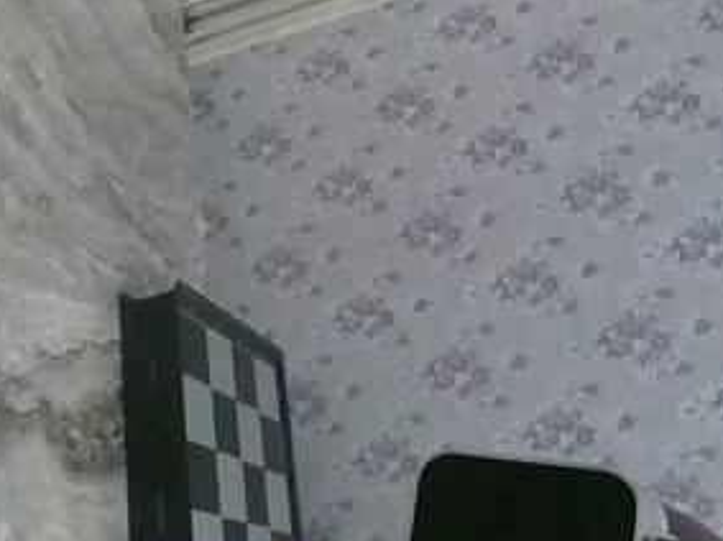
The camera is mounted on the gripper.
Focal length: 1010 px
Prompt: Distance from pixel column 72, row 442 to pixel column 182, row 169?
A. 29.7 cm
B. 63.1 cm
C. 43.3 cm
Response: A. 29.7 cm

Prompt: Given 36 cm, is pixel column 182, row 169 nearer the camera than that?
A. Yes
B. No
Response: B. No

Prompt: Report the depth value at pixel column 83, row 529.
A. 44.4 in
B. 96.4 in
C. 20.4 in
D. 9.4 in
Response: C. 20.4 in

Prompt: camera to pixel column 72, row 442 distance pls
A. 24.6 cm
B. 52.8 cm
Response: B. 52.8 cm

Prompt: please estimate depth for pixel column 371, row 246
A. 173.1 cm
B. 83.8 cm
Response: B. 83.8 cm

